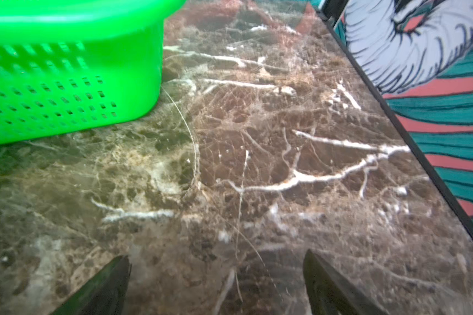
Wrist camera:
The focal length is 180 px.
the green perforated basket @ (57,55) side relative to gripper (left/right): left
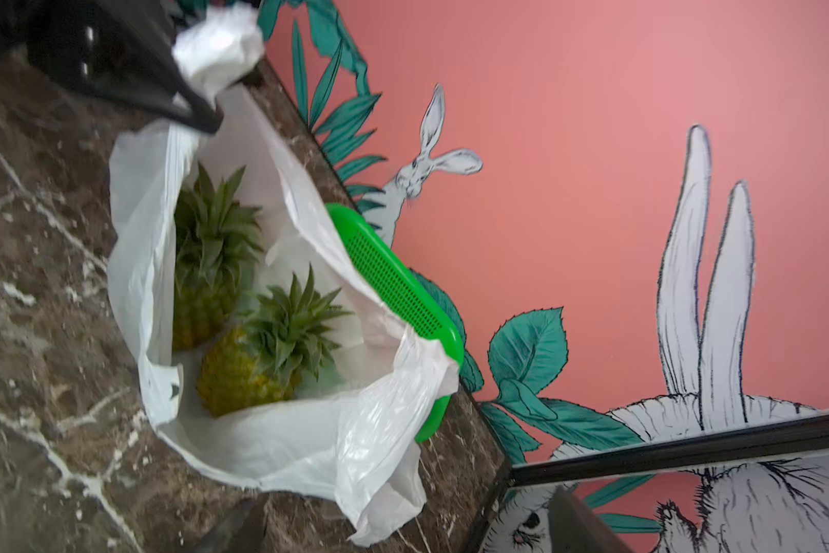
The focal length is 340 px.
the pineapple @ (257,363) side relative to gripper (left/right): left
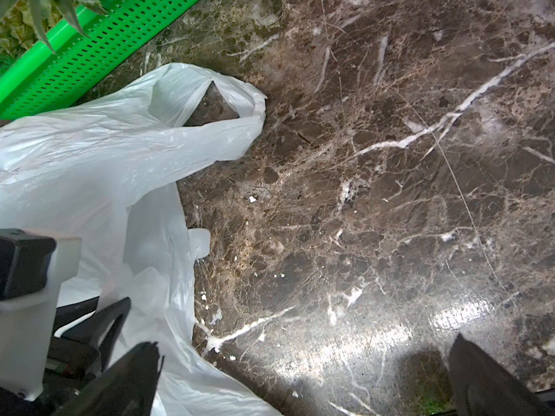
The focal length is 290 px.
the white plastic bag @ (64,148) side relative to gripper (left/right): left
